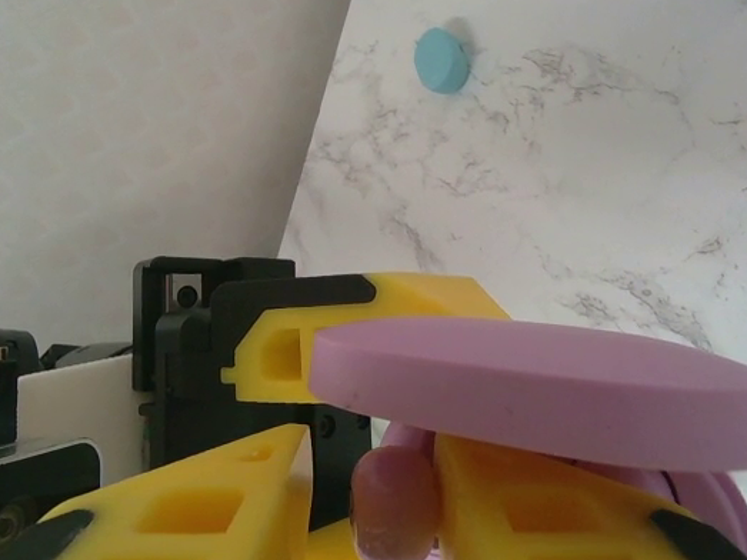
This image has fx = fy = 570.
To avoid the raised lid, the gripper should sidestep left.
the teal disc is the destination; in depth from the camera, the raised lid goes farther
From the teal disc, the jaws are off to the left as seen in the photo.
Vertical direction in the photo, the raised lid to the teal disc: up.
